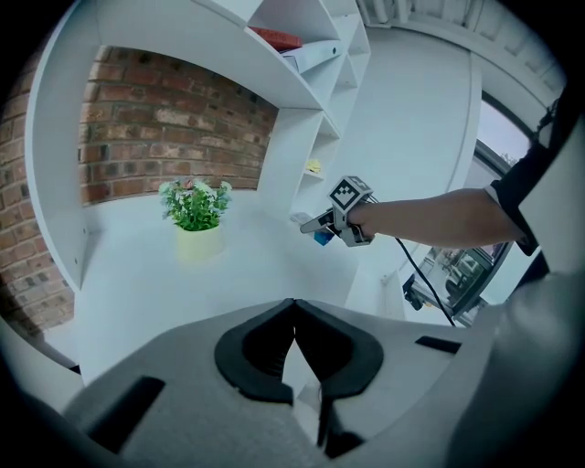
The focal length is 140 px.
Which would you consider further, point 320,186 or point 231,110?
point 320,186

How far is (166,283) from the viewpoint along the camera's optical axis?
8.36 inches

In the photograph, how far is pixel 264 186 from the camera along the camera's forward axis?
2.181 ft

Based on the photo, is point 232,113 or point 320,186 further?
point 320,186

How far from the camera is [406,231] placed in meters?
0.22

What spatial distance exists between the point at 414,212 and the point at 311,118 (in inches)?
20.24

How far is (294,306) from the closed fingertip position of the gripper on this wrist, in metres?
0.01

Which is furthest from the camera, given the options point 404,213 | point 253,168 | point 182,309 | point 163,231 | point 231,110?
point 253,168

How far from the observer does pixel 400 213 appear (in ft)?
0.73

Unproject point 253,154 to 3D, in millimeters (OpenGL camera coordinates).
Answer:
(-199, 402, -653)

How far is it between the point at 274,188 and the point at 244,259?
39.5 cm

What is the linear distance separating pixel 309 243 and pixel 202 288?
40.6 centimetres

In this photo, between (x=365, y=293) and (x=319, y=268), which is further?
(x=365, y=293)

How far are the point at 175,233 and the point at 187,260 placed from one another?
12.8 centimetres

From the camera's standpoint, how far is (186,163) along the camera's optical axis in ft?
1.39

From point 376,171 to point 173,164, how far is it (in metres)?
1.12

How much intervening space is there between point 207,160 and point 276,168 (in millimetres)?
305

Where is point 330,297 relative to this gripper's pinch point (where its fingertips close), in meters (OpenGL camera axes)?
(0.092, -0.117, -0.223)

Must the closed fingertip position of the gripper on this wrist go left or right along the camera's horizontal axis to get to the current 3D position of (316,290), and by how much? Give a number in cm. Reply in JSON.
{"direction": "right", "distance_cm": 5.7}

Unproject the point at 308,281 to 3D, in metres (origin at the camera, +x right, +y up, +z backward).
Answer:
(0.045, -0.136, -0.361)

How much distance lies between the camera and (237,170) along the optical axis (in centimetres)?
62.8

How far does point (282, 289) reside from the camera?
1.028 feet

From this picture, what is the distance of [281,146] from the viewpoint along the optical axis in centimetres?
56.5

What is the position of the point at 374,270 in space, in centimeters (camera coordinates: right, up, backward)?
(46.5, -21.5, -70.0)

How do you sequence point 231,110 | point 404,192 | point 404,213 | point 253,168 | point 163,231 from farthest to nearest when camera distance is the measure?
1. point 404,192
2. point 253,168
3. point 231,110
4. point 163,231
5. point 404,213

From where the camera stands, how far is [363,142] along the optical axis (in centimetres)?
81.3

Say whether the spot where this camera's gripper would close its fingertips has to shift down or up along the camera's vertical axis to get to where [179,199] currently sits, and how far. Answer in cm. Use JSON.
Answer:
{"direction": "up", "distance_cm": 12.2}
